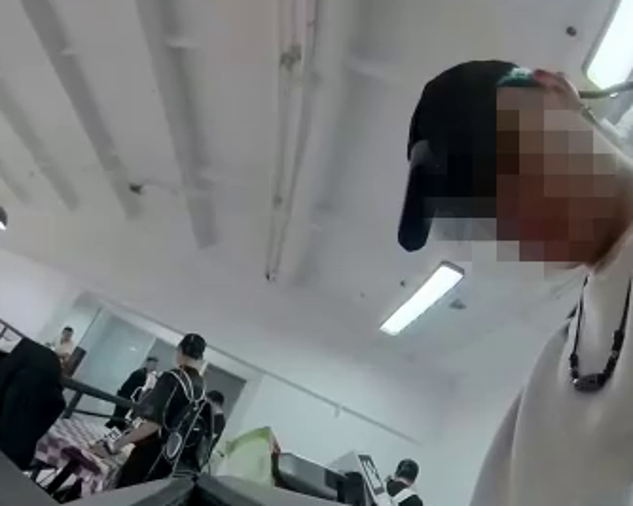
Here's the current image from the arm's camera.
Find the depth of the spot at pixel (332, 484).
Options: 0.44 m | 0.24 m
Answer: 0.24 m
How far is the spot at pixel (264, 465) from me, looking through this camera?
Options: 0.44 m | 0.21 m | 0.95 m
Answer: 0.21 m
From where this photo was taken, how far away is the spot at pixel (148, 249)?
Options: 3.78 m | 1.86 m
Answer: 3.78 m
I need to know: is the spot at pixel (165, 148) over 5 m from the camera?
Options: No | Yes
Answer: No
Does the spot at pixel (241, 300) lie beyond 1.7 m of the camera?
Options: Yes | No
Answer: Yes
